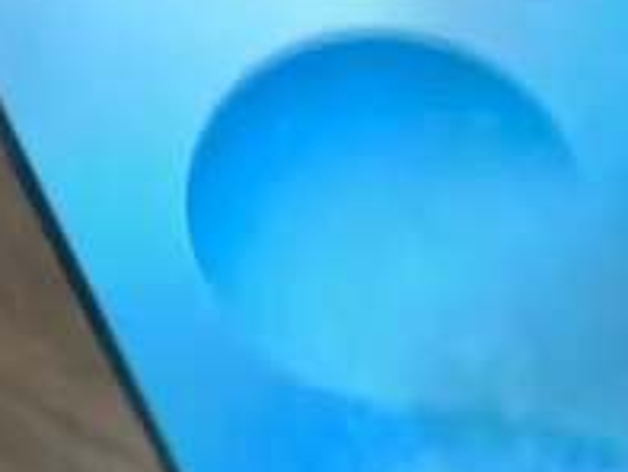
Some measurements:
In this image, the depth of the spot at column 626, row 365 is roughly 12.8 centimeters.
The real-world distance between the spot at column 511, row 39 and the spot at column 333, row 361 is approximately 4.7 centimeters.
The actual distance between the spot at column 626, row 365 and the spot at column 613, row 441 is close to 1.2 centimeters.
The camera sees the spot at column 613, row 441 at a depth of 13.3 centimeters.
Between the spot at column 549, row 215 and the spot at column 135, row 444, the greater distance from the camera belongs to the spot at column 135, row 444.
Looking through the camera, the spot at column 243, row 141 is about 12.1 centimeters away.
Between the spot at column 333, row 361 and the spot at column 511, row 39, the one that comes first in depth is the spot at column 511, row 39.
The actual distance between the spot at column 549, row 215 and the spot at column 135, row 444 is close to 6.8 centimeters.
